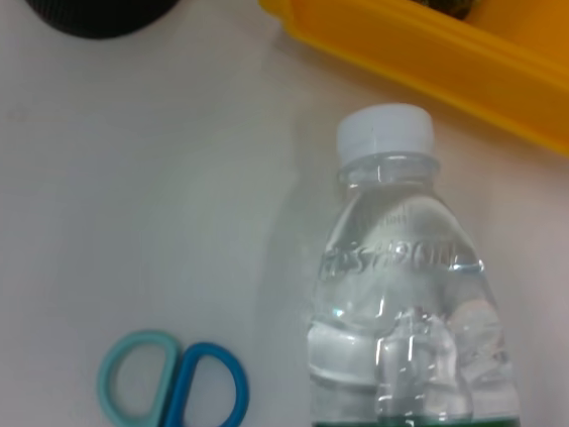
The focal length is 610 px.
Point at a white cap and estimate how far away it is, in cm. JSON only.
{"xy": [385, 128], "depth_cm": 19.3}
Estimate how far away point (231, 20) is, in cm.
25.8
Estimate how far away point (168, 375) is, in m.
0.21
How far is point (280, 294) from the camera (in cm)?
22.4
